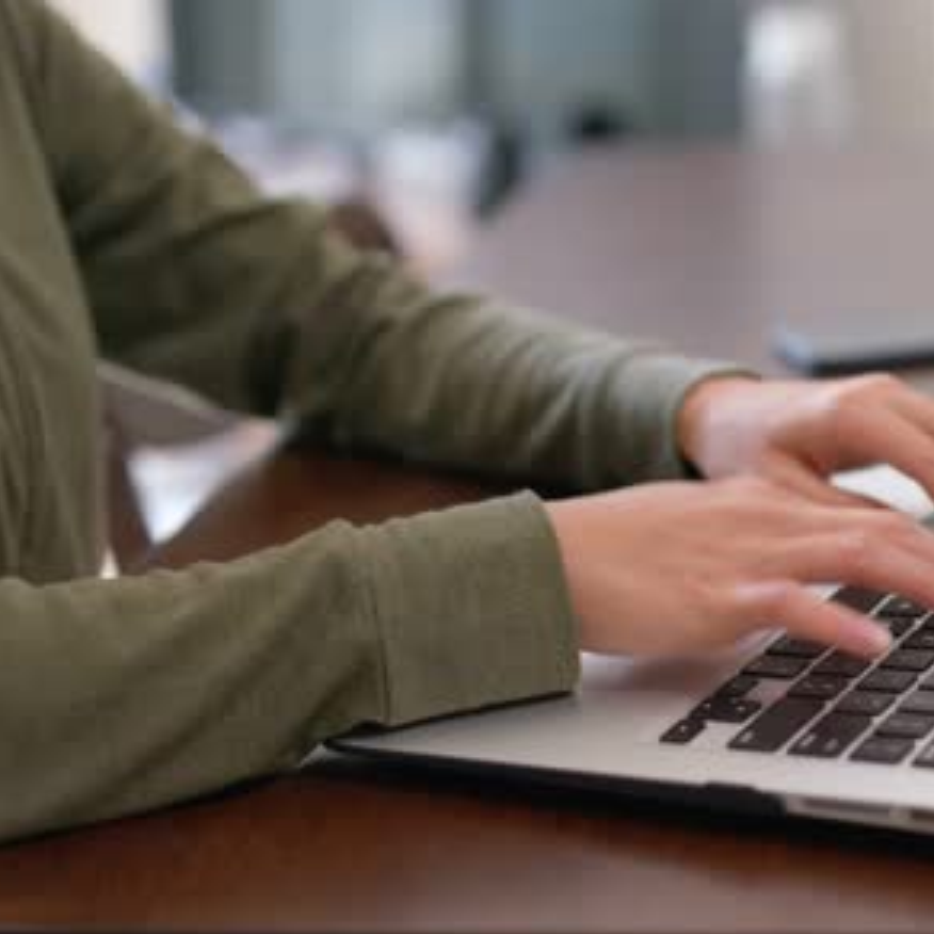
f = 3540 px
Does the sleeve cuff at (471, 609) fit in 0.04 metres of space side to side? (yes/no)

No

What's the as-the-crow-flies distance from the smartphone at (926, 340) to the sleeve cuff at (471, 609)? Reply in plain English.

Approximately 0.61 metres.

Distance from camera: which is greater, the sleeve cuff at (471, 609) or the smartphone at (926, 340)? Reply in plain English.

I'd go with the smartphone.

